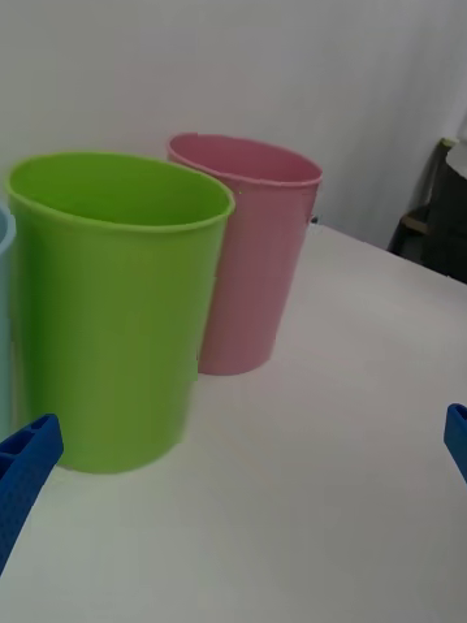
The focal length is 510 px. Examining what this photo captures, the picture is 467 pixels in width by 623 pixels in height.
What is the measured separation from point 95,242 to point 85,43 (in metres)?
0.27

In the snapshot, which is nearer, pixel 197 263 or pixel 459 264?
pixel 197 263

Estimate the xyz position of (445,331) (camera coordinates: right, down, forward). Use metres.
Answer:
(0.306, 0.028, 0.725)

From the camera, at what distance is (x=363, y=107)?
0.99 metres

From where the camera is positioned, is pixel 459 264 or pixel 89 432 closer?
pixel 89 432

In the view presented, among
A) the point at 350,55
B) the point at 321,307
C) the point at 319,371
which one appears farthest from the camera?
the point at 350,55

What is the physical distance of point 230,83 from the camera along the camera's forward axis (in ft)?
2.15

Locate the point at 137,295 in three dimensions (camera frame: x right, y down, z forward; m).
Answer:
(-0.063, -0.011, 0.338)

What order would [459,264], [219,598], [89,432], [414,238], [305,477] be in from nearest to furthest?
[219,598], [89,432], [305,477], [459,264], [414,238]

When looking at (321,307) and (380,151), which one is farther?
(380,151)

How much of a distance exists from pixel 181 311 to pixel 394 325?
436 millimetres

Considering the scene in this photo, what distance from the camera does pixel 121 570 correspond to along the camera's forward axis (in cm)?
36.3

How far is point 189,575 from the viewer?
0.36m

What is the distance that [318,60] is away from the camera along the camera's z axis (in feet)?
2.59

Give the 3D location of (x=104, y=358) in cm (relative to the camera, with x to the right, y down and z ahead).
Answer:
(-8.9, 3.2, 36.3)

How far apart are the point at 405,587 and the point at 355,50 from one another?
2.720ft

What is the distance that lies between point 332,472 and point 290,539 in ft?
0.27

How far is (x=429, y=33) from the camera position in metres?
1.09

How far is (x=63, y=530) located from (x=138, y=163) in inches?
11.72

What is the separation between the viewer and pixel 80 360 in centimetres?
36.4

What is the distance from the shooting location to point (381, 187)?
1273mm

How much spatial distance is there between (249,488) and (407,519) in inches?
5.25

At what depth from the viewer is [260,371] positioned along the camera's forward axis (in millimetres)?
576
